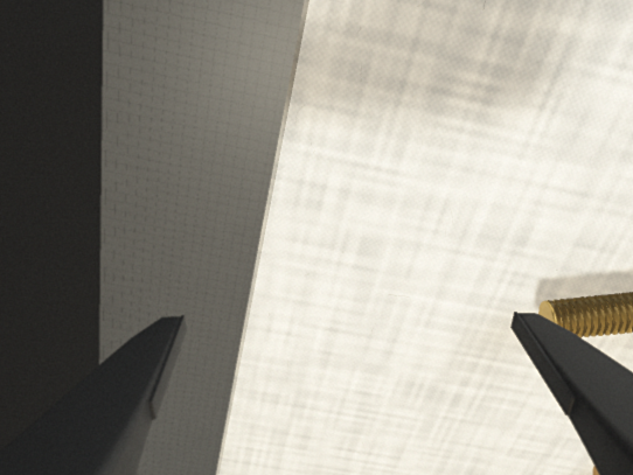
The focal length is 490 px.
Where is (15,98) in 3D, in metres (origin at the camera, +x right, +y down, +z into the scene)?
(-0.355, -0.164, 0.570)

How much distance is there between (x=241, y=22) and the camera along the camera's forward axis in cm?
77.5

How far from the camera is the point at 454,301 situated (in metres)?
0.257

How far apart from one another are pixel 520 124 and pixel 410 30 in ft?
0.208

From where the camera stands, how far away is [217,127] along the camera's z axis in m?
0.851

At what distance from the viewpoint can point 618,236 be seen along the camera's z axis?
0.240 m

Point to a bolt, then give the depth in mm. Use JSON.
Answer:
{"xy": [616, 312], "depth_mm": 230}

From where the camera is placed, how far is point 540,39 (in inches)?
7.86

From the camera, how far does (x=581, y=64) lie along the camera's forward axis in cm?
20.4

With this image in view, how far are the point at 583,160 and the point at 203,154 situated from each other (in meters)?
0.734

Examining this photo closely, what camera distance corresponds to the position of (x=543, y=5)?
0.194 m

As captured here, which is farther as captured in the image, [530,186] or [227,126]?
[227,126]

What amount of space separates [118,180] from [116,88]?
0.547 ft

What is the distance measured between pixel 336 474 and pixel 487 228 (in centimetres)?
19.4

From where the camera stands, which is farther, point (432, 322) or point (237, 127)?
point (237, 127)

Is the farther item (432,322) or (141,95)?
(141,95)

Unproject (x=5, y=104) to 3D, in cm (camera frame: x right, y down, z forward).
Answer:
(-35.6, -15.2, 55.2)

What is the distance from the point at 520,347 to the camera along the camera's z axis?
0.271 metres
